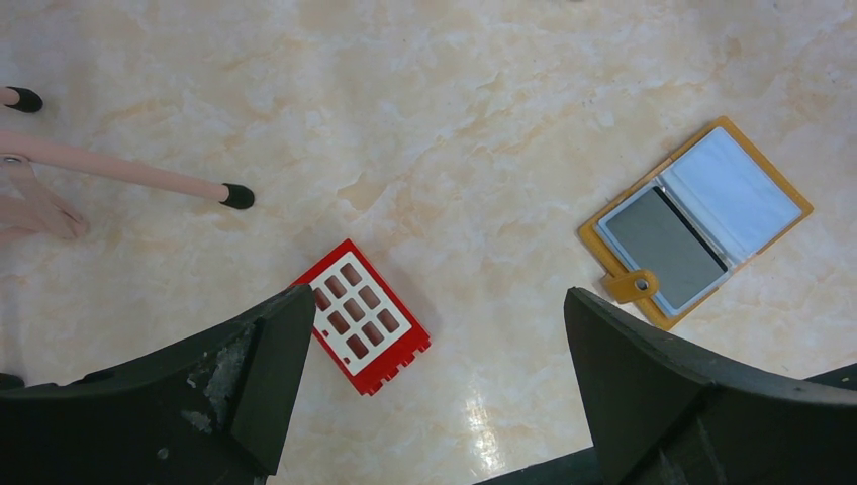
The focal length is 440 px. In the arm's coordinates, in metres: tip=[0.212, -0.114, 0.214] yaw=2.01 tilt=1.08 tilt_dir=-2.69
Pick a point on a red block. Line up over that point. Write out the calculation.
Red block: pixel (370, 333)
Going straight down, the gripper lands at: (440, 320)
Offset right in the image ≈ -0.049 m
Offset up in the image ≈ -0.011 m
Image right, in the arm's axes = (cos(yaw), sin(yaw)) = (cos(2.01), sin(2.01)) = (-0.425, 0.905)
Image up, in the arm's axes = (-sin(yaw), cos(yaw)) = (-0.905, -0.425)
Move = offset right * image right + offset up * image up = -0.049 * (-0.425, 0.905) + (-0.011) * (-0.905, -0.425) = (0.031, -0.040) m
Target = tip + move = (0.212, -0.114) + (0.031, -0.040) = (0.243, -0.154) m
Length of the move = sqrt(0.031^2 + (-0.040)^2) = 0.051 m
Lined up already (within 0.02 m)? 0.051 >= 0.02, so no
